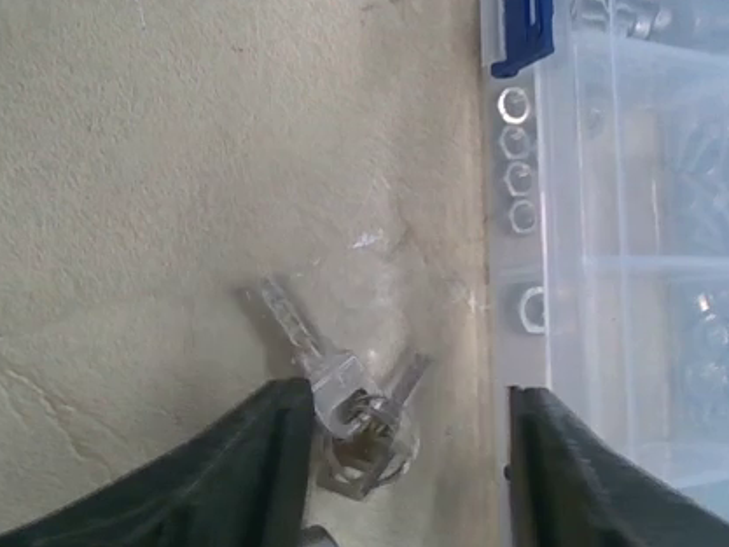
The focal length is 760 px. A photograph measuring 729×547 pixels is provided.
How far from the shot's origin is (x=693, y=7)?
18.2 cm

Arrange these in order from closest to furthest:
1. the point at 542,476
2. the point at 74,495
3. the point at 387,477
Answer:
1. the point at 542,476
2. the point at 74,495
3. the point at 387,477

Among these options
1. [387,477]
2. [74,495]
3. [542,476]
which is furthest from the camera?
[387,477]

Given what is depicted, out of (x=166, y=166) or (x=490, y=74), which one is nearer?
(x=166, y=166)

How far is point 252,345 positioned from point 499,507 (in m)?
0.079

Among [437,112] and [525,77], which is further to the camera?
[437,112]

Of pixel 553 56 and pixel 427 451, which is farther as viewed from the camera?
pixel 427 451

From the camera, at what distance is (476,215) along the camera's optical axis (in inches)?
7.92

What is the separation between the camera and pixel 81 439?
0.161 meters

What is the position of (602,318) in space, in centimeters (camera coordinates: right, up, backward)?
(5.5, -1.0, -16.8)

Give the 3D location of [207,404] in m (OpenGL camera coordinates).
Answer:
(-0.034, -0.029, -0.171)

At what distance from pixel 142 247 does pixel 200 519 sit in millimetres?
95

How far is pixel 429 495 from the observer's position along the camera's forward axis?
0.621ft

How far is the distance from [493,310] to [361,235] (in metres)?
0.042

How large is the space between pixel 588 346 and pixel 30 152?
12.6 centimetres

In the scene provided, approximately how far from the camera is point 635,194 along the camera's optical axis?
6.76 inches

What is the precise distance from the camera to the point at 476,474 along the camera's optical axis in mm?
194

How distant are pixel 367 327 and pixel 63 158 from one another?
0.251ft

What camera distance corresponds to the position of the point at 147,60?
0.171m

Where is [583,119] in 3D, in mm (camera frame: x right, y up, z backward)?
(50, 35, -168)

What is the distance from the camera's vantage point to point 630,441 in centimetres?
16.8

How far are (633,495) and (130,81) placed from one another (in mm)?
136

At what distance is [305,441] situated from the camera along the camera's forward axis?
144mm
